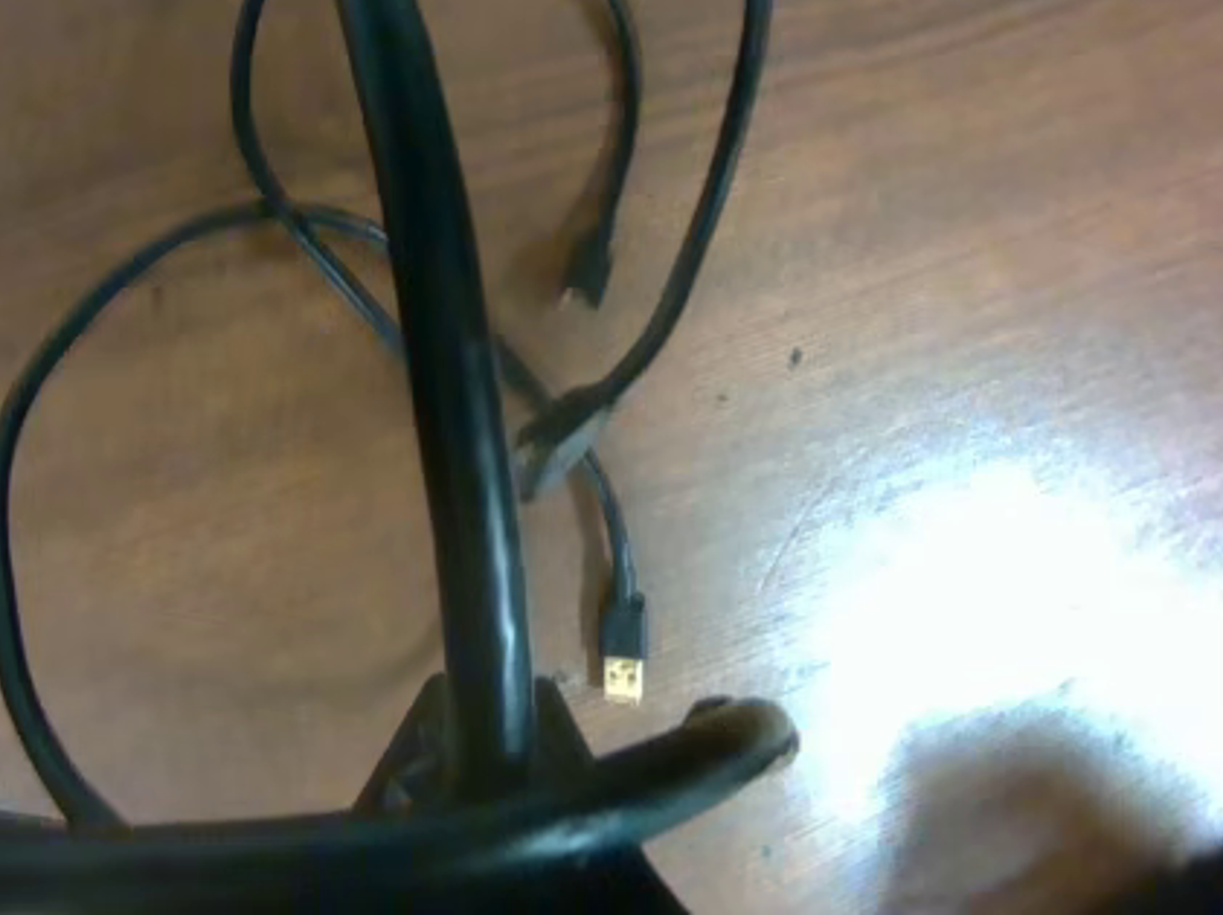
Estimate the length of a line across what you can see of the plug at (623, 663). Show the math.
True span ≈ 3.3 cm
Endpoints: (623, 599), (623, 701)
Span in the image = 701 - 599 = 102 px
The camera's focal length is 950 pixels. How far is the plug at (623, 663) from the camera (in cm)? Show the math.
Depth = focal length * true span / span in the image = 950 * 3.3 / 102 = 30.7 cm
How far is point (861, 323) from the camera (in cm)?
32.5
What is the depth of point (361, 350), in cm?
29.4
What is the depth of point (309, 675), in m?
0.29
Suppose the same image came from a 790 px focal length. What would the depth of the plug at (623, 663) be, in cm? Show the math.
Depth = focal length * true span / span in the image = 790 * 3.3 / 102 = 25.6 cm
